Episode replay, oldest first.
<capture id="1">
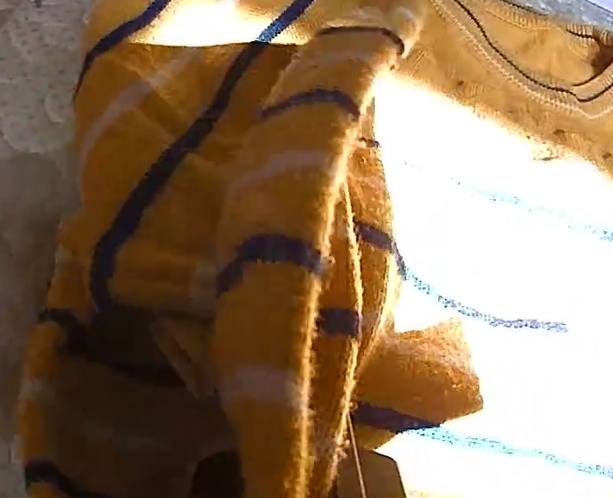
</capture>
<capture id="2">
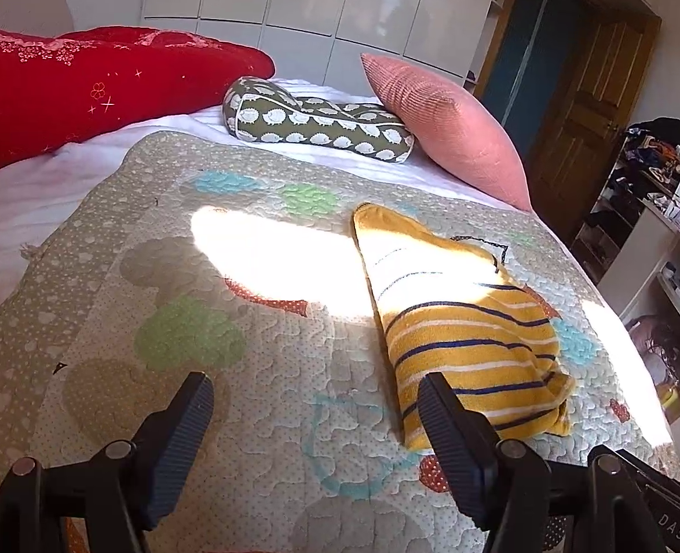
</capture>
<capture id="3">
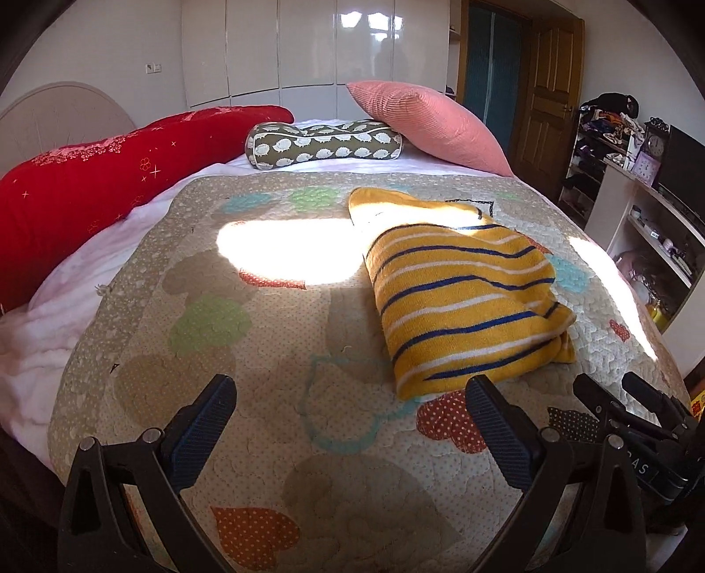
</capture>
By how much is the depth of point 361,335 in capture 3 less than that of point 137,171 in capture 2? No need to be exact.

21 cm

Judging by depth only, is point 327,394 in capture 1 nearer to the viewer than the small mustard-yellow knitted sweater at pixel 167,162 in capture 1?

yes

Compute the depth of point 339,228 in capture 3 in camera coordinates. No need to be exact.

38 cm

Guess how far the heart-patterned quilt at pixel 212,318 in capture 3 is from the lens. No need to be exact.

26 cm

